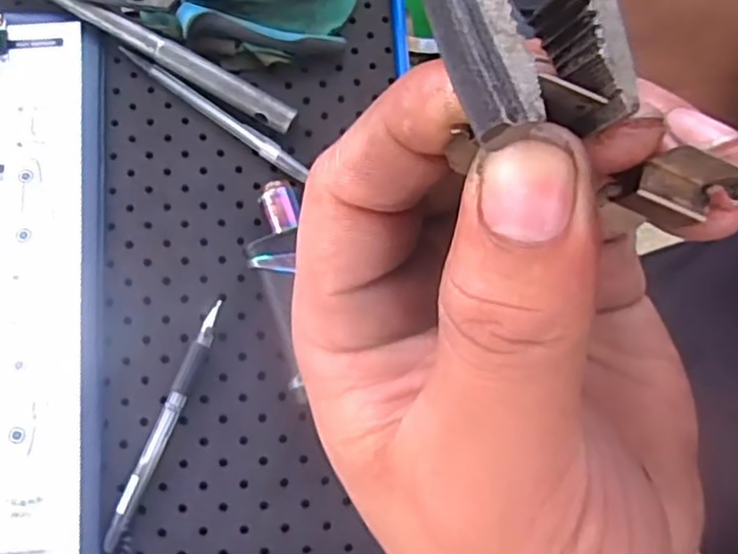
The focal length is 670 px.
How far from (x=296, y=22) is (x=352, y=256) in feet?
1.100

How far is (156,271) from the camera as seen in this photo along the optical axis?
387 mm

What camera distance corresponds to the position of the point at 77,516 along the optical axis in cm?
35.2

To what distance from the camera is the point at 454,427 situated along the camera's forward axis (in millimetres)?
112

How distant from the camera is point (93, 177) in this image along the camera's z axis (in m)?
0.387

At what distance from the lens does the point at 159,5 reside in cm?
39.2

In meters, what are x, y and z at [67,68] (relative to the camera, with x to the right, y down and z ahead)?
(-0.190, -0.131, 0.393)

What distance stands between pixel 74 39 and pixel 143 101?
2.36 inches

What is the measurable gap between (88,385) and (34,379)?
29 millimetres

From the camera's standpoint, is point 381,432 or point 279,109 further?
point 279,109

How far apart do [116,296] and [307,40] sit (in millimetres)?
194

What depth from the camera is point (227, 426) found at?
1.245 feet

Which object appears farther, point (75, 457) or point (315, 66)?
point (315, 66)

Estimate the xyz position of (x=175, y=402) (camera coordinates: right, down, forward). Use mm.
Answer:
(-106, 67, 364)

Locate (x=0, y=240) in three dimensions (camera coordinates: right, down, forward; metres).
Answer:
(-0.215, -0.021, 0.370)

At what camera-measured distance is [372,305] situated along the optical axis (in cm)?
13.2

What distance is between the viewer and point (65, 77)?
393 mm

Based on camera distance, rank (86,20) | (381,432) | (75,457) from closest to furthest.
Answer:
(381,432) < (75,457) < (86,20)

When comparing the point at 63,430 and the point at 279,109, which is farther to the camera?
the point at 279,109

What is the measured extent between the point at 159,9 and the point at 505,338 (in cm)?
36.9

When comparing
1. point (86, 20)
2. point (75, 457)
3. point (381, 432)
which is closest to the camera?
point (381, 432)

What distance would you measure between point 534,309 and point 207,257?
1.023ft

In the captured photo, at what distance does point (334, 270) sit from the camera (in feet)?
0.426
